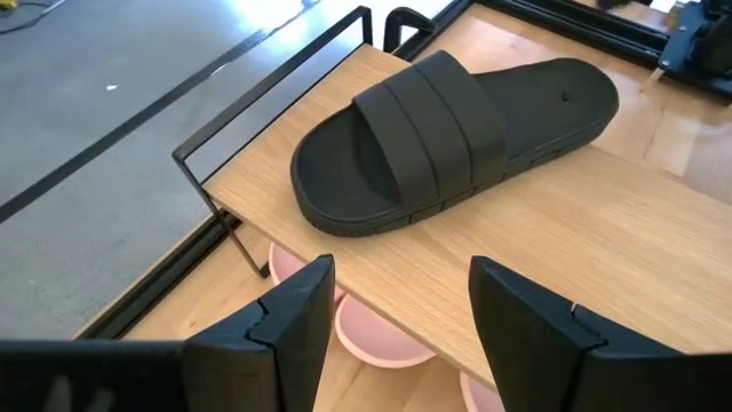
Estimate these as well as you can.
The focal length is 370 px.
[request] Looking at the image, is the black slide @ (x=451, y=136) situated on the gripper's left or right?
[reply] right
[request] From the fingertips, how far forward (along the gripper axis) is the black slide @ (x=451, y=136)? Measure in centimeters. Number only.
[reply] 12.0
